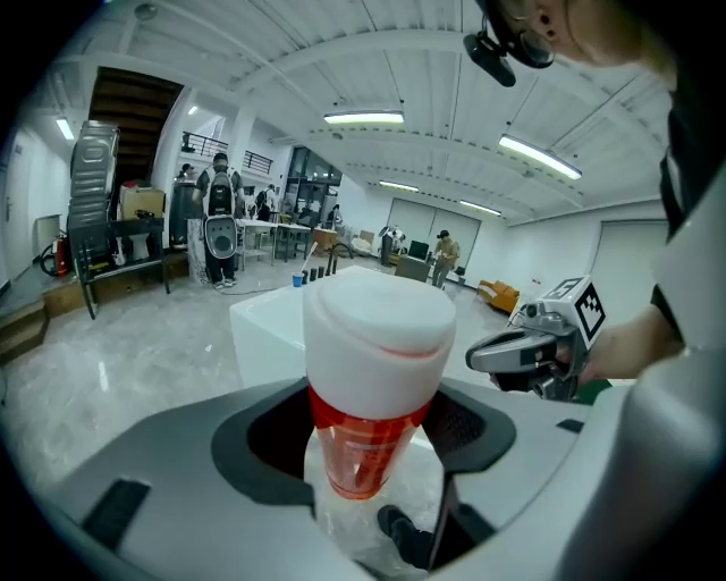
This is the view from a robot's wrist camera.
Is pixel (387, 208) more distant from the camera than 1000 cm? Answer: no
